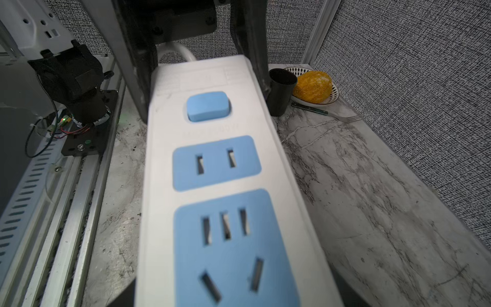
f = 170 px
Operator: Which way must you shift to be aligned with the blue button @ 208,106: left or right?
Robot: Left.
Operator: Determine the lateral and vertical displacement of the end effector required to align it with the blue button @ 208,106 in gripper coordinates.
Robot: Move 16 mm to the left and 68 mm up.
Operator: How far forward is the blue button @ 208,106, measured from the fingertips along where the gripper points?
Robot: That'd be 23 mm.
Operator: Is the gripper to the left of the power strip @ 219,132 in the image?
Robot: nope
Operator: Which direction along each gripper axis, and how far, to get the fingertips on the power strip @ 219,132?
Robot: In the gripper frame, the offset from the fingertips to the power strip @ 219,132 is 11 mm to the left, 58 mm up and 14 mm forward.
